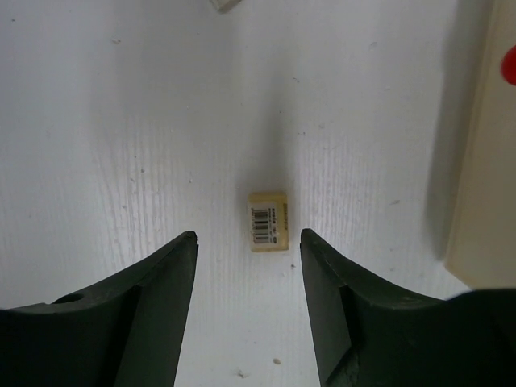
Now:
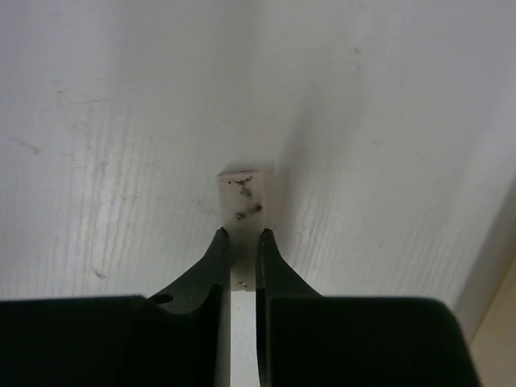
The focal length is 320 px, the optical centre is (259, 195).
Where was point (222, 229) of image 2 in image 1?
moved
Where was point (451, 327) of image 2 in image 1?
on the gripper
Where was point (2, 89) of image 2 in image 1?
out of view
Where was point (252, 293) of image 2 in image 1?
on the gripper
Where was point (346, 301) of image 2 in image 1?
on the gripper
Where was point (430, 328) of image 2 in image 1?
on the gripper
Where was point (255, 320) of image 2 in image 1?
on the gripper
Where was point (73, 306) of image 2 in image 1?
on the gripper
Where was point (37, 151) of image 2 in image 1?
out of view
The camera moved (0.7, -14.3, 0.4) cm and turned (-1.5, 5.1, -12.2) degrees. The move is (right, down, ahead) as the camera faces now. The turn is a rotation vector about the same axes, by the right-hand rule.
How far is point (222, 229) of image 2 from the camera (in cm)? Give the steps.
In image 1: it moved, so can't triangulate
Depth by eye ≈ 14.6 cm
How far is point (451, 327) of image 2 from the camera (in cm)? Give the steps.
In image 1: it moves with the camera, so can't triangulate
Depth by eye ≈ 3.2 cm
